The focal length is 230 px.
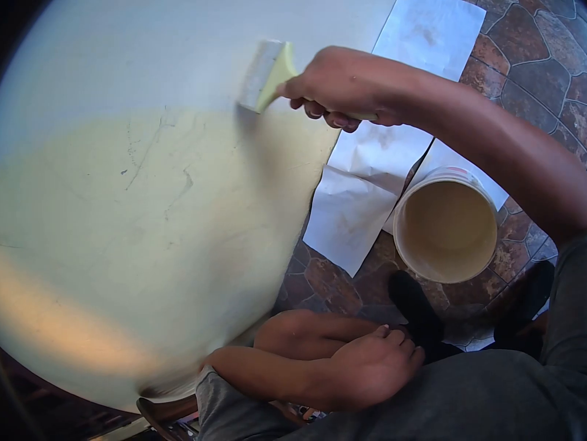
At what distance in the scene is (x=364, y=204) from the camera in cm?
55.2

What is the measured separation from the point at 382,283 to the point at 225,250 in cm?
44.3

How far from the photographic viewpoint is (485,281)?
0.39m

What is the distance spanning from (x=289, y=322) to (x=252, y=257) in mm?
291

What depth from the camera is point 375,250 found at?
591 millimetres

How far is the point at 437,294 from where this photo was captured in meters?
0.49

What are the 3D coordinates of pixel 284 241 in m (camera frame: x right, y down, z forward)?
(-0.027, 0.067, 0.716)

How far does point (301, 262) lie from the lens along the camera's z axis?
80.7cm

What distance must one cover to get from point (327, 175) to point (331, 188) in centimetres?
3.9

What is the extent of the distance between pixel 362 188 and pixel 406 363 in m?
0.43

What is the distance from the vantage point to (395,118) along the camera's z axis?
0.16 m

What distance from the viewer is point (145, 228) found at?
297 mm

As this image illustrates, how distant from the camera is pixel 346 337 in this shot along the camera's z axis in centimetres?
31.7

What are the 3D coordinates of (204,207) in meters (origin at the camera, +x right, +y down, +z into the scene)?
(-0.155, -0.023, 0.368)

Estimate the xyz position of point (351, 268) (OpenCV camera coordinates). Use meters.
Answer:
(0.173, 0.144, 0.656)

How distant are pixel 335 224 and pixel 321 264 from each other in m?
0.17

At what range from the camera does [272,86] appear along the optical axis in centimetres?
22.0
